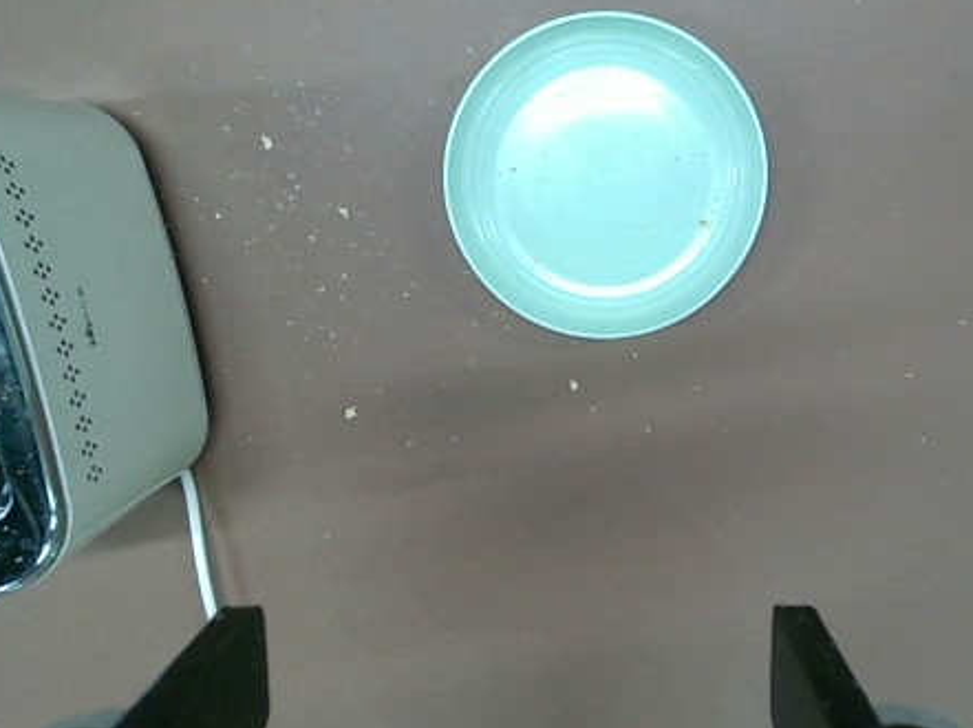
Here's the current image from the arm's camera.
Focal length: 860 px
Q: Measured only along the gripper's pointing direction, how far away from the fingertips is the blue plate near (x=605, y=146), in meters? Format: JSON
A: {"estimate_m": 0.385}
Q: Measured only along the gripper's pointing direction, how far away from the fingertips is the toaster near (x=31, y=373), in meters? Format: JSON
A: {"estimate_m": 0.232}
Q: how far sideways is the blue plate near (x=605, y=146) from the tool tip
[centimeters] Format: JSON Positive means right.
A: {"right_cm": 2.8}
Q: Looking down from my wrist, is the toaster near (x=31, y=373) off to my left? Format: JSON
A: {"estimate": true}
